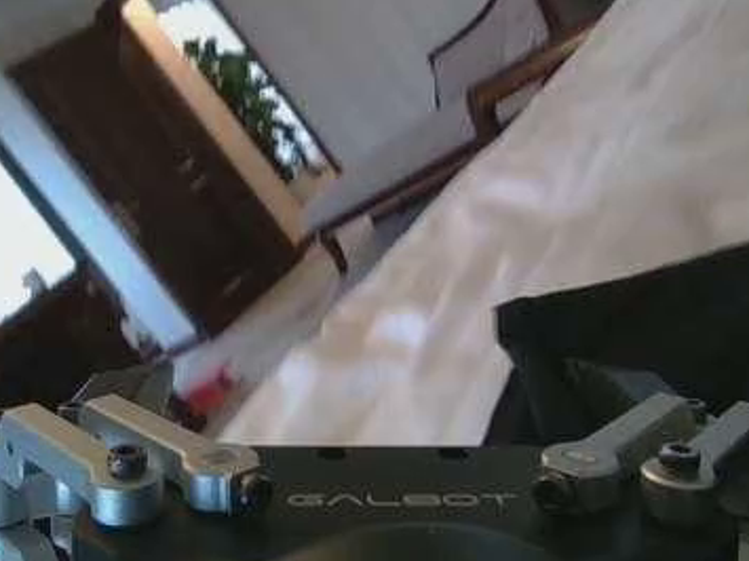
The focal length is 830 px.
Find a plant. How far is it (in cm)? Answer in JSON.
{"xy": [241, 83], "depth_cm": 513.6}
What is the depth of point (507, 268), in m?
0.418
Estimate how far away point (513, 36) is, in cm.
336.5
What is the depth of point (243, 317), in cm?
499.6
